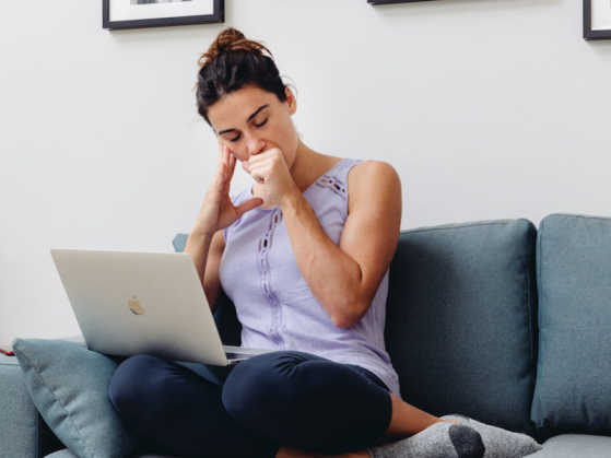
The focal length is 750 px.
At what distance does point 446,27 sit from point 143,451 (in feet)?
4.04

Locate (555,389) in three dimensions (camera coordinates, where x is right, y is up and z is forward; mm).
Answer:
(474, -304, 1425)

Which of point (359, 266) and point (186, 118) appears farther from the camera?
point (186, 118)

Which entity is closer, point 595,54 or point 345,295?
point 345,295

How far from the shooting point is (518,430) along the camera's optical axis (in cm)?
147

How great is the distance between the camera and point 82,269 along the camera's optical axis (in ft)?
4.47

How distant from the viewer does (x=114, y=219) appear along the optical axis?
2220mm

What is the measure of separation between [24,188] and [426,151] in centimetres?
124

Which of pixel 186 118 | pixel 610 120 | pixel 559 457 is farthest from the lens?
pixel 186 118

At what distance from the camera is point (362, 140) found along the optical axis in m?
1.97

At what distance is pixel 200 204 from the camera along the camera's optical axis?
2.13 metres

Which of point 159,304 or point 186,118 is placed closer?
point 159,304

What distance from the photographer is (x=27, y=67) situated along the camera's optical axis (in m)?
2.30

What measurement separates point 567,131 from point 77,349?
3.96 ft

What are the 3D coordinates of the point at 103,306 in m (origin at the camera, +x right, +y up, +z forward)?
(-0.37, -0.14, 1.37)

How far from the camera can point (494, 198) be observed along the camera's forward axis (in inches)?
72.9

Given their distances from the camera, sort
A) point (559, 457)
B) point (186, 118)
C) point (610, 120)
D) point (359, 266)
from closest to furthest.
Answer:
point (559, 457)
point (359, 266)
point (610, 120)
point (186, 118)

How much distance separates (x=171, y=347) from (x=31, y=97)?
1.28 m

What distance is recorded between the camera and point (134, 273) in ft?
4.24

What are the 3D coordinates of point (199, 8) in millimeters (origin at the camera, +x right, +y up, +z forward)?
(-295, 615, 2098)

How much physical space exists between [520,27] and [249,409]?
1.18 metres

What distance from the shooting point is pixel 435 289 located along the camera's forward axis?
157cm

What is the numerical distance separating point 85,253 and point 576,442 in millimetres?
936
